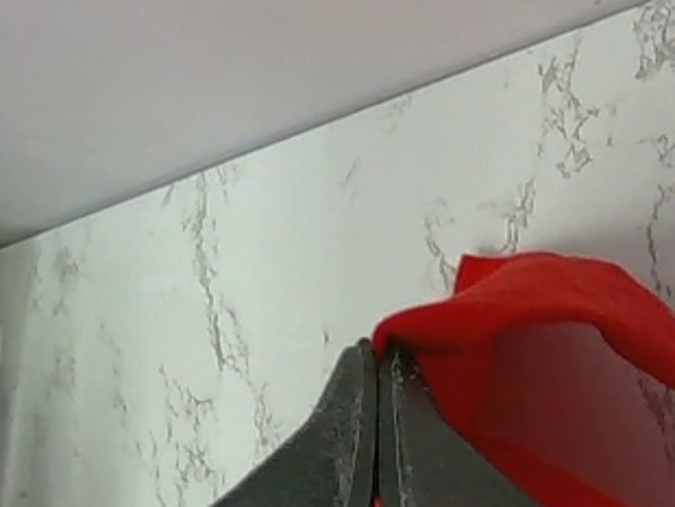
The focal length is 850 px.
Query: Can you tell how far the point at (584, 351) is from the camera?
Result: 250 millimetres.
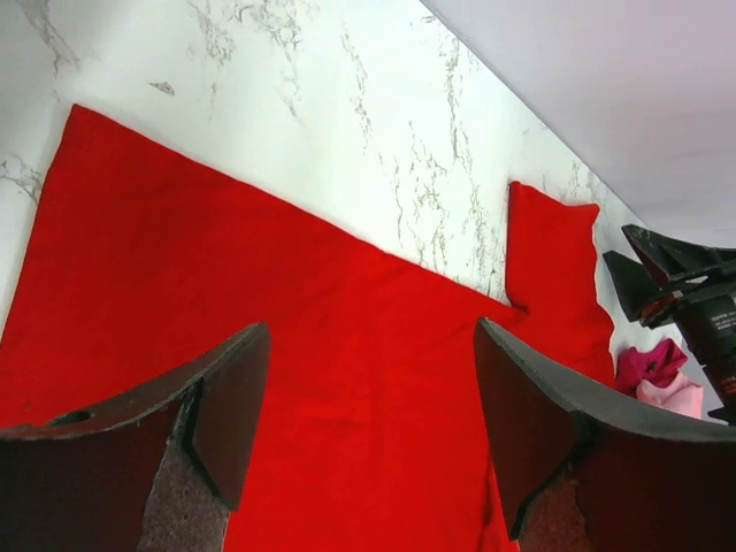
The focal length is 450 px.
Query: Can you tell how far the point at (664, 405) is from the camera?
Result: 587 millimetres.
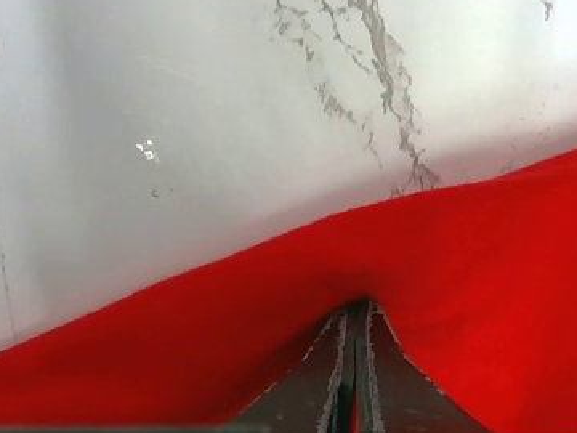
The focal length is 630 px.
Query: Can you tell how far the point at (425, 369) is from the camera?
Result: 155 millimetres.
